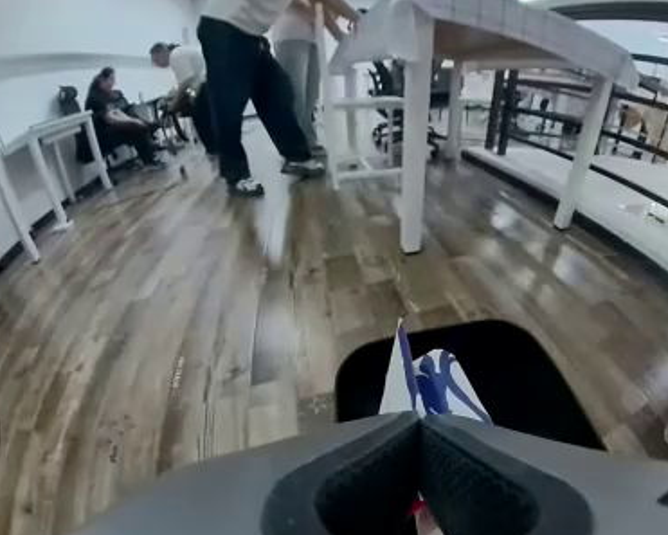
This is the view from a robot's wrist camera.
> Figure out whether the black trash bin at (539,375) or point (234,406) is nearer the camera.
the black trash bin at (539,375)
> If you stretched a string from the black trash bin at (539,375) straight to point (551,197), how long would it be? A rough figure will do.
1.28 m
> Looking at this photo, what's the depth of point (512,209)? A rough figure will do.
1.07 m
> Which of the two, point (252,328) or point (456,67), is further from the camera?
point (456,67)
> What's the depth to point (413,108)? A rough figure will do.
0.61 m
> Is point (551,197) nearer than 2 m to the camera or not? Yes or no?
yes
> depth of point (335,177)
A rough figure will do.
1.39 m
